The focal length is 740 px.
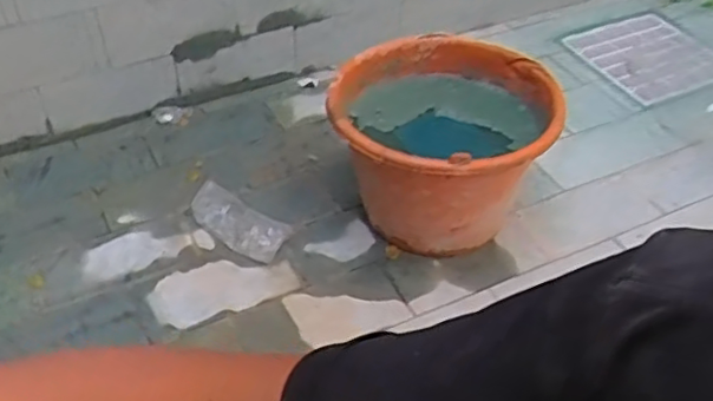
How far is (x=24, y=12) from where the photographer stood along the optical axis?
3.258ft

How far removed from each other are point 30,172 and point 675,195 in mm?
934

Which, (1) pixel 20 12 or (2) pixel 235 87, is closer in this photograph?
(1) pixel 20 12

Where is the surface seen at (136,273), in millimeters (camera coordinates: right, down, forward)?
(-278, 92, 938)

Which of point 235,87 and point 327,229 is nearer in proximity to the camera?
point 327,229

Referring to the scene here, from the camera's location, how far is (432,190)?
85.5cm

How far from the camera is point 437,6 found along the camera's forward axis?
1.329 m

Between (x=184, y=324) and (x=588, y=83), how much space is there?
80.5cm

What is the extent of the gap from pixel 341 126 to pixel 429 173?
11.5 cm

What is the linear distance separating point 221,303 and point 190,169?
23.6 cm

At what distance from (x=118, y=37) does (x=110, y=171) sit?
0.649 ft

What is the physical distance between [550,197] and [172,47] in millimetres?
601

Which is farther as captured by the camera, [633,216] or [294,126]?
[294,126]

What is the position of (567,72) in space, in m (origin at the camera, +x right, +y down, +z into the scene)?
(0.368, -0.224, 1.295)

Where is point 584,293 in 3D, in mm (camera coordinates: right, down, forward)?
(86, 35, 281)

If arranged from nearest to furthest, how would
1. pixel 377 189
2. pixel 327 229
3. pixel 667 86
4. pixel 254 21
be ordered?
pixel 377 189 → pixel 327 229 → pixel 254 21 → pixel 667 86

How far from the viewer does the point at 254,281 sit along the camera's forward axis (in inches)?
36.59

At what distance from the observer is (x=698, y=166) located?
111.8 centimetres

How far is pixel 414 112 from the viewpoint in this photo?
964 mm

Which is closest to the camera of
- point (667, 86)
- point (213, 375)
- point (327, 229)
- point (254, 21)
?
point (213, 375)

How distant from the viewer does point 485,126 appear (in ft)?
3.121

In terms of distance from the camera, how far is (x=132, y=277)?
0.928m

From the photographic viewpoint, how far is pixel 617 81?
1.294 meters
